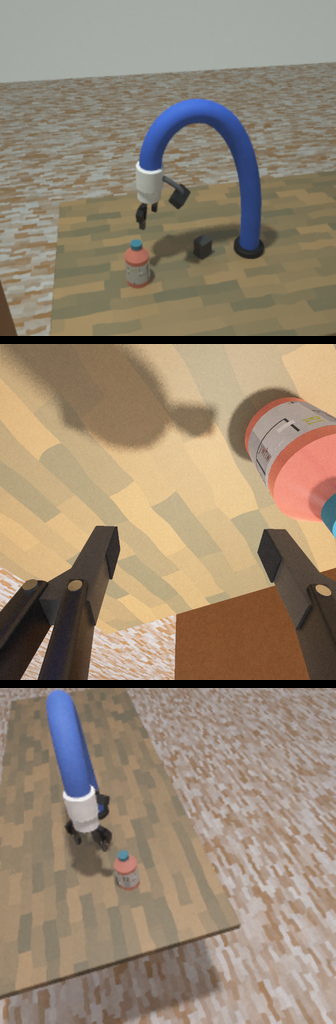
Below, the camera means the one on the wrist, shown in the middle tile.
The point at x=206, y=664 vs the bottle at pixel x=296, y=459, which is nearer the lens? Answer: The bottle at pixel x=296, y=459
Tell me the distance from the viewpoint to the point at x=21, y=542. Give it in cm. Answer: 33.3 cm
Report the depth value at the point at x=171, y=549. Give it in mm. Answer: 325 mm
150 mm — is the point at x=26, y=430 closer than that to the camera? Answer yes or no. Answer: No
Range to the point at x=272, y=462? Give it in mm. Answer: 159 mm
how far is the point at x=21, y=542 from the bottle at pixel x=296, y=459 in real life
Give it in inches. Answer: 13.9 in
